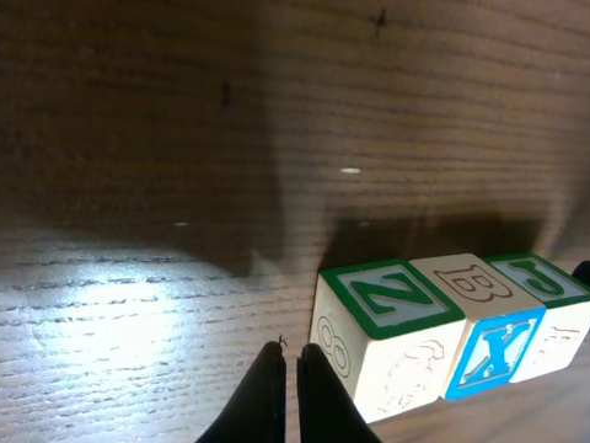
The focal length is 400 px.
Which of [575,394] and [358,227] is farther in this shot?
[575,394]

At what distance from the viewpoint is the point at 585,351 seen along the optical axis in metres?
0.216

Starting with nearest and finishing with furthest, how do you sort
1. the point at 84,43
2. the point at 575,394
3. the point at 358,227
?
the point at 84,43, the point at 358,227, the point at 575,394

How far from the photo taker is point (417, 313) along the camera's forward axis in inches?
4.00

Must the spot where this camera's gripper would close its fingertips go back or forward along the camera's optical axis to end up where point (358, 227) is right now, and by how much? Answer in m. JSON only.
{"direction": "forward", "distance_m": 0.019}

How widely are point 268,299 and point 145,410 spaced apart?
0.158ft

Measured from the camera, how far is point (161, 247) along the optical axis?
0.093m

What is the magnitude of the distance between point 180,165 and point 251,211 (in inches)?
0.82

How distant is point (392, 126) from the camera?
103 mm

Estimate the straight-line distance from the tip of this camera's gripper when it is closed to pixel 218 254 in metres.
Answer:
0.032

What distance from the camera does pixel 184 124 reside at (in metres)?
0.083

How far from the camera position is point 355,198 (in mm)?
109

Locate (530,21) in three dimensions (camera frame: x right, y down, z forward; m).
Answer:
(0.062, -0.053, 0.105)

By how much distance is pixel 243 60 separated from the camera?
8.2 cm

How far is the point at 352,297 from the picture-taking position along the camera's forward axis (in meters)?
0.104

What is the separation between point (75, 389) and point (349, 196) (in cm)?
8.8

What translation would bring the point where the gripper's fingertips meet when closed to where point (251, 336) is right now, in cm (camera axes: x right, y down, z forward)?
(-1.1, 0.0, 2.2)

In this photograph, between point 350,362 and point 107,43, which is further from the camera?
point 350,362

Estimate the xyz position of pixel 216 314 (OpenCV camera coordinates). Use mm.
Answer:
(-21, 25, 109)

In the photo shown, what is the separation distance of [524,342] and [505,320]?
0.054ft

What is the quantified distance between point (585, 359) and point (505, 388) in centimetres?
6.1

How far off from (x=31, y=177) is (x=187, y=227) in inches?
1.28

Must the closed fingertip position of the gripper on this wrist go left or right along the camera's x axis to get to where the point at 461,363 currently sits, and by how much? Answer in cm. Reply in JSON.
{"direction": "right", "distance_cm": 4.7}

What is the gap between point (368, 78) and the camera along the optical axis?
0.094 m

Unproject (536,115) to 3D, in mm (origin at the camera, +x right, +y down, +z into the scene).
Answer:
(73, -32, 121)

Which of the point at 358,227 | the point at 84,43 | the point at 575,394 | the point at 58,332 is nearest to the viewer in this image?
the point at 84,43

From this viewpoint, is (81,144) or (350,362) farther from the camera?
(350,362)
